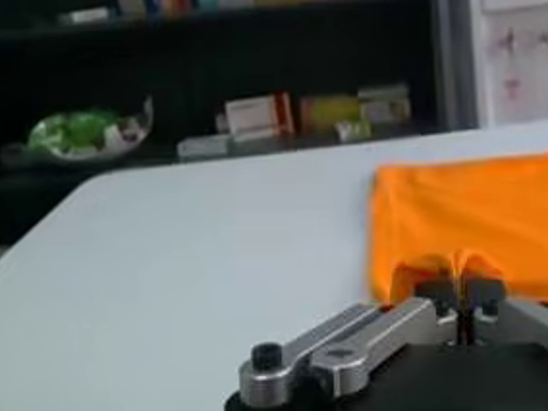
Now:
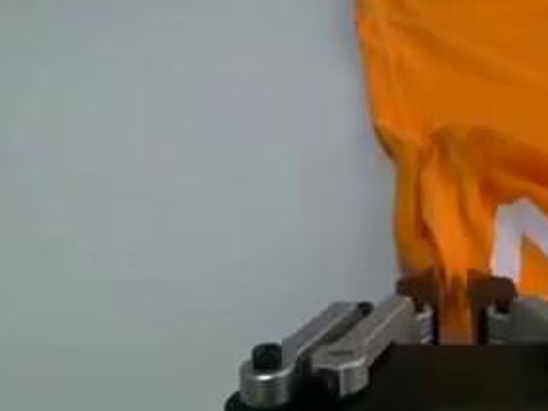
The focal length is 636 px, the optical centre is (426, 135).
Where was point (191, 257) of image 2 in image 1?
out of view
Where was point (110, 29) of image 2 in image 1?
[91, 333]
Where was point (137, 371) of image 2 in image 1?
out of view
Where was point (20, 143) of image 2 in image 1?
out of view
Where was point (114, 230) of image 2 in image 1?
out of view
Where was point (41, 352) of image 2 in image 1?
out of view
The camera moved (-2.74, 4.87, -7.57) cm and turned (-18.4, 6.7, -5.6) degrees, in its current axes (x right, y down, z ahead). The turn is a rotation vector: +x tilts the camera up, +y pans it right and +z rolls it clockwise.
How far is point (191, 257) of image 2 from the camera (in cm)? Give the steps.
Same point in image 1: out of view, so can't triangulate
Depth by eye ~ 27.8 cm
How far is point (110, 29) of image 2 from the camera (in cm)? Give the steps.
Same point in image 1: (91, 333)
Lens distortion: small
With the camera's turn undone = (91, 333) rotated by (18.4, -6.7, 5.6) degrees = (-4, 91)
Shift in x = -4 - 110 = -114 px
Pixels from centre = -4 - 426 = -430 px
Depth = (focal length * move right - pixels from centre * move ahead) / shift = (636 * (-2.74) - (-430) * (-7.57)) / (-114) = (-1742.64 - 3255.1) / (-114) = -4997.74 / (-114) = 43.8 cm
